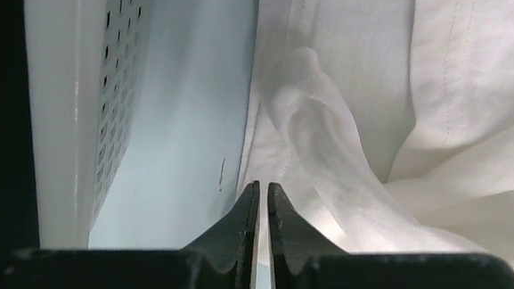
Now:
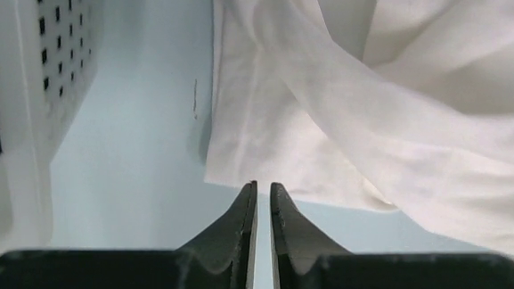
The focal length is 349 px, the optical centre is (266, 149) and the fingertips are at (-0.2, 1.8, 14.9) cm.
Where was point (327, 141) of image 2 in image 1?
[345, 236]
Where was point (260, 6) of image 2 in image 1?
[298, 115]
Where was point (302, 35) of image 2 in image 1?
[337, 159]
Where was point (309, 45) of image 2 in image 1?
[343, 170]
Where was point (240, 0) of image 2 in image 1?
[277, 109]
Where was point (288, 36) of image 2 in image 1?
[322, 152]
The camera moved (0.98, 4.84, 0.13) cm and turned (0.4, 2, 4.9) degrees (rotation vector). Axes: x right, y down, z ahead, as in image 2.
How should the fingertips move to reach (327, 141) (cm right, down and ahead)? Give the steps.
In image 1: (345, 236)
Lens distortion: small
With the camera's turn undone = (345, 236) rotated by (-0.4, -2, -4.9) degrees = (340, 231)
Shift in y = 231 - 141 = 90 px
Pixels from centre = 231 - 149 = 82 px
Depth = (focal length · move down - pixels from centre · move ahead) / shift = (349 · 4.84 - 82 · 0.13) / 90 = (1689.16 - 10.66) / 90 = 1678.5 / 90 = 18.6 cm
Right of the camera = (x - centre x) · depth / focal length = (327 - 266) · 18.6 / 349 = 3.3 cm
Down from the camera = (y - centre y) · depth / focal length = (141 - 149) · 18.6 / 349 = -0.4 cm
From the fingertips = (right, down, depth) - fingertips = (3.3, -0.4, 18.6) - (-0.2, 1.8, 14.9) = (3.5, -2.2, 3.7) cm
Between the fingers? no
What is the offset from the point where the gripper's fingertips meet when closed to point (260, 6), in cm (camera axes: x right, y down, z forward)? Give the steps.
In image 1: (298, 115)
Lens distortion: small
With the camera's turn undone = (298, 115) rotated by (-0.4, -2, -4.9) degrees = (283, 115)
Shift in y = 115 - 6 = 109 px
Pixels from centre = 115 - 149 = -34 px
Depth = (focal length · move down - pixels from centre · move ahead) / shift = (349 · 4.84 - (-34) · 0.13) / 109 = (1689.16 - (-4.42)) / 109 = 1693.58 / 109 = 15.5 cm
Right of the camera = (x - centre x) · depth / focal length = (260 - 266) · 15.5 / 349 = -0.3 cm
Down from the camera = (y - centre y) · depth / focal length = (6 - 149) · 15.5 / 349 = -6.4 cm
From the fingertips = (right, down, depth) - fingertips = (-0.3, -6.4, 15.5) - (-0.2, 1.8, 14.9) = (-0.1, -8.2, 0.6) cm
Between the fingers? no
